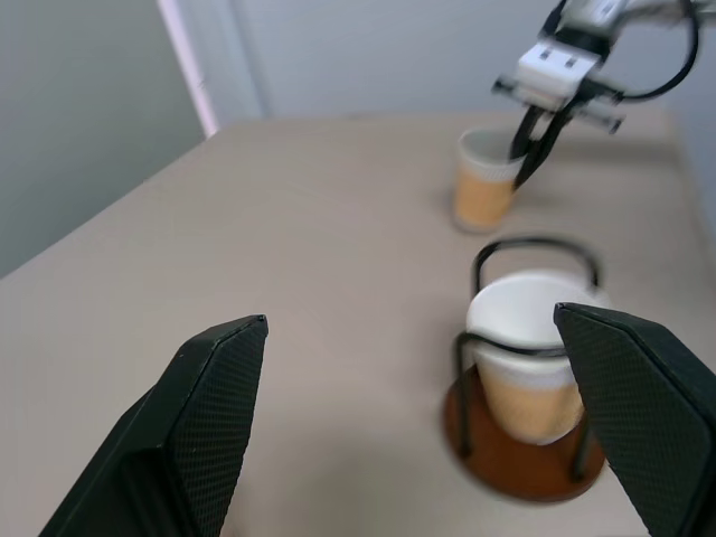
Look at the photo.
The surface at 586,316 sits 9cm from the camera.
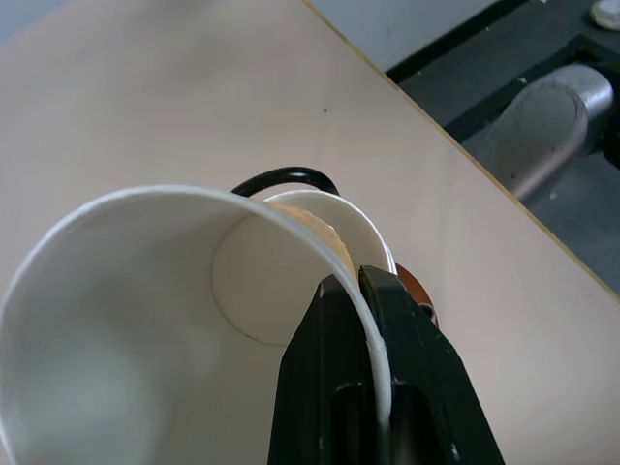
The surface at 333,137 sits 29cm from the camera.
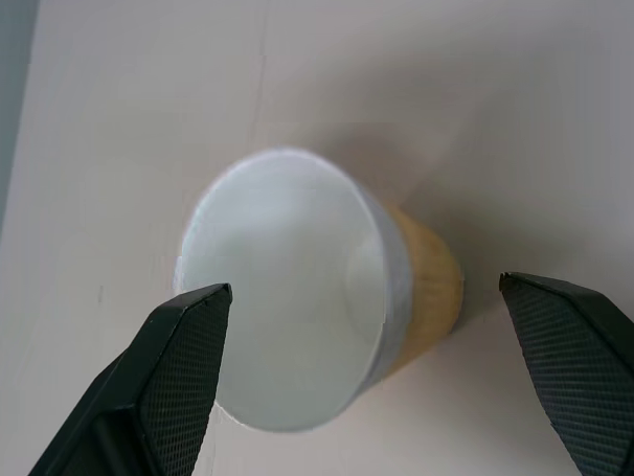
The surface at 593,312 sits 7cm from the camera.
